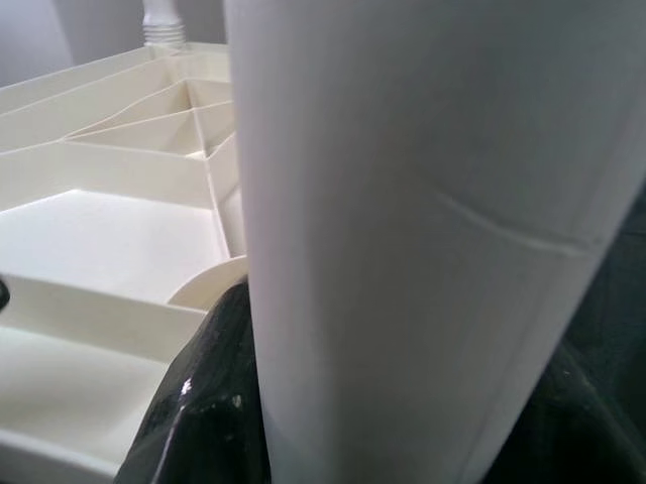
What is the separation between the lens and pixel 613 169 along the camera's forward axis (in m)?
0.05

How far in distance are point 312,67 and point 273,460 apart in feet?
0.18

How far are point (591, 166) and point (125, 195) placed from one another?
26.7 cm

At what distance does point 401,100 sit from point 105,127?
0.34m

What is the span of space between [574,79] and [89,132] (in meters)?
0.33

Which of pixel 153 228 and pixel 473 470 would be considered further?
pixel 153 228

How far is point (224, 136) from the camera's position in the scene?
32.6 centimetres

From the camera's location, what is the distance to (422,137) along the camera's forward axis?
0.04m

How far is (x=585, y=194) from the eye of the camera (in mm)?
46

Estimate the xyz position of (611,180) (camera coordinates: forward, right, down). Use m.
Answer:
(0.047, 0.034, -0.007)

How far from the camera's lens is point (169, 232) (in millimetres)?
230

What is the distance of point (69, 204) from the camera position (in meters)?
0.25

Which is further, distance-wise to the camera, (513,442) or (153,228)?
(153,228)

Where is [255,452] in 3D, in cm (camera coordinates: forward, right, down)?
(5.8, -1.0, 3.1)

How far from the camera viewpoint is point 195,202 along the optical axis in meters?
0.25

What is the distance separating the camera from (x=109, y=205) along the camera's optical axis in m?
0.25

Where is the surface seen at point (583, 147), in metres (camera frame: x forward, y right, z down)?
(0.043, 0.028, -0.010)

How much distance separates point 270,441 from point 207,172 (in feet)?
0.70

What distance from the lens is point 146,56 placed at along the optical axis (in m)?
0.47

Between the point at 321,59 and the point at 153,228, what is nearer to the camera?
the point at 321,59

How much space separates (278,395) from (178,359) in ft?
0.06
